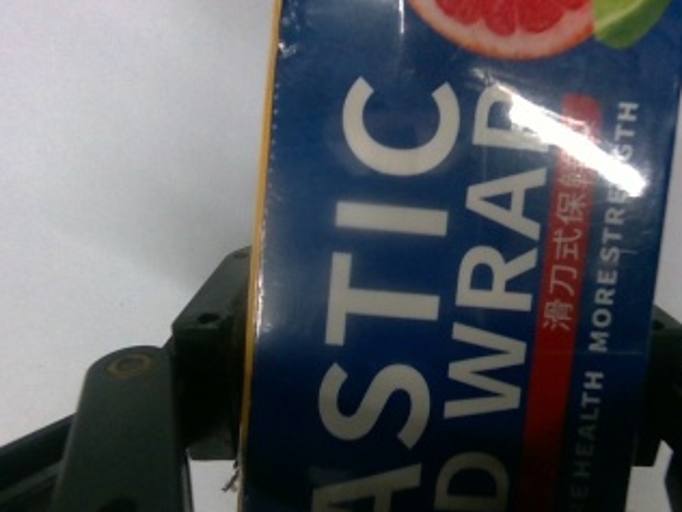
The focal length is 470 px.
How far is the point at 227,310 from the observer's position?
71 millimetres

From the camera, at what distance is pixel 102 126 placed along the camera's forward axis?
0.111m

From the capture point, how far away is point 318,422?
54mm

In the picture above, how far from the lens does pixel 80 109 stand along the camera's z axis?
0.111m

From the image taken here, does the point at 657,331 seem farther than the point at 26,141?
No

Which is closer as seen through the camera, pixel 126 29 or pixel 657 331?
pixel 657 331

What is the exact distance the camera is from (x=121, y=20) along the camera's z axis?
0.109m

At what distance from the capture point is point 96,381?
6.2 cm

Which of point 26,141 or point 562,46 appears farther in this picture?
point 26,141

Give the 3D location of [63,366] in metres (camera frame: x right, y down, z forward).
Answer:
(-0.068, 0.027, 0.116)

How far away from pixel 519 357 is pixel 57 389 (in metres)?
0.110

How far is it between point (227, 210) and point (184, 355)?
52 mm

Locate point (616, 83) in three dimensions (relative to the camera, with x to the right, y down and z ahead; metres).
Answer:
(0.034, -0.022, 0.057)

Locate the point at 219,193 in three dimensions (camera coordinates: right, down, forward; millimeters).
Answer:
(-29, -15, 112)

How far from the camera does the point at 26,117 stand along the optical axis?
0.111 meters

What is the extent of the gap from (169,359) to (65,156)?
71 mm

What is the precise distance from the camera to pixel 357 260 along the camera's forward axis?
0.053 m

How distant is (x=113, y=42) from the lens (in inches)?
4.29

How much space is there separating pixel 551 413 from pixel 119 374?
0.181ft

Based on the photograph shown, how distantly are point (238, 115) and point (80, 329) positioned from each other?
6.4cm

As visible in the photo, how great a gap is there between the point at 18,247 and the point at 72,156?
2.5cm
